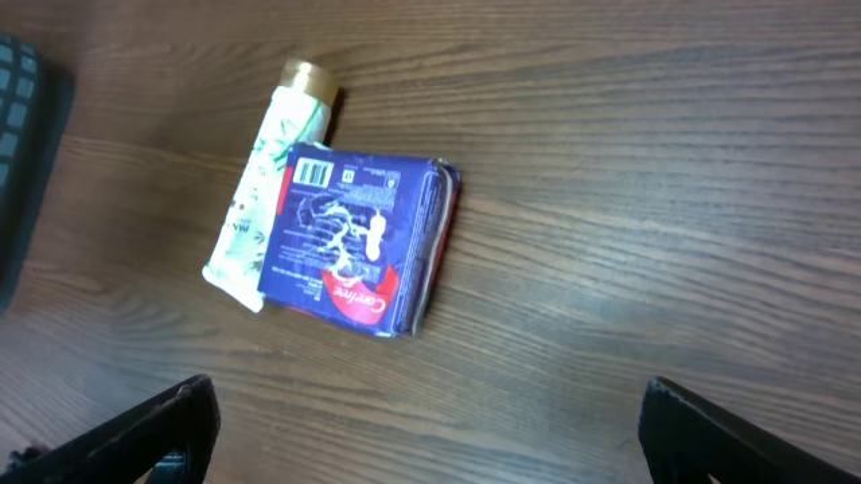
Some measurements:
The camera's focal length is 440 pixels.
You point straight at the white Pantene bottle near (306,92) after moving four inches to the left and one inch up.
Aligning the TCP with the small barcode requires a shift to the left.
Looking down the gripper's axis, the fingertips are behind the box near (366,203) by eight inches.
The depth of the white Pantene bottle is fourteen inches.
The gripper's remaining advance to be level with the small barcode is nine inches.
